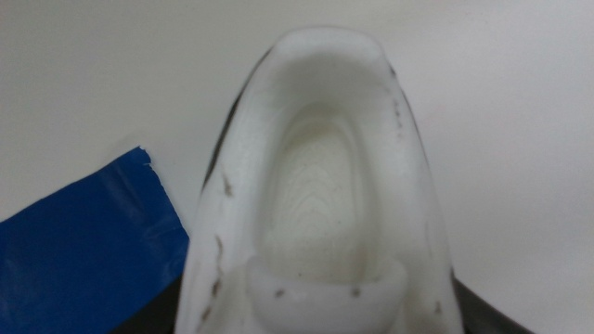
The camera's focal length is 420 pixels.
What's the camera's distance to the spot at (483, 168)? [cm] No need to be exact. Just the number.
23
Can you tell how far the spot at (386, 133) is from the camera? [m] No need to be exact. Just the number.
0.25
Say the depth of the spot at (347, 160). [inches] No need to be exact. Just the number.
10
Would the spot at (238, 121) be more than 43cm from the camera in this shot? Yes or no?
No
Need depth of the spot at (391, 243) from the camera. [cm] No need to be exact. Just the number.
24
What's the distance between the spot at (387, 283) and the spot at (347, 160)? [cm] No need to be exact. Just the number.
12
